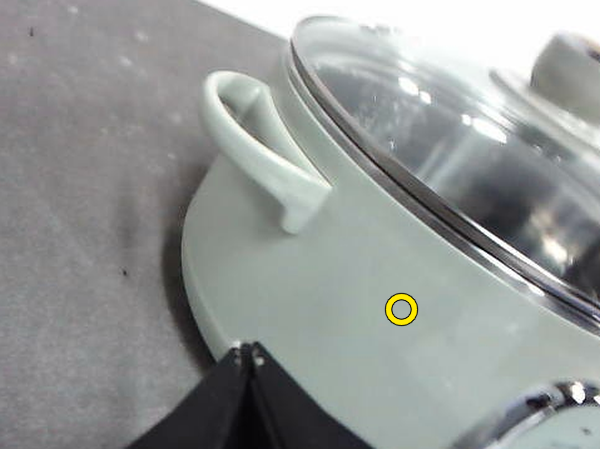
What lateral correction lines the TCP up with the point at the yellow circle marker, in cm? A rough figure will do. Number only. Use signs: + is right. +5
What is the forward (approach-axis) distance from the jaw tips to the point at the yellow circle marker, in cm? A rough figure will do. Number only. 6
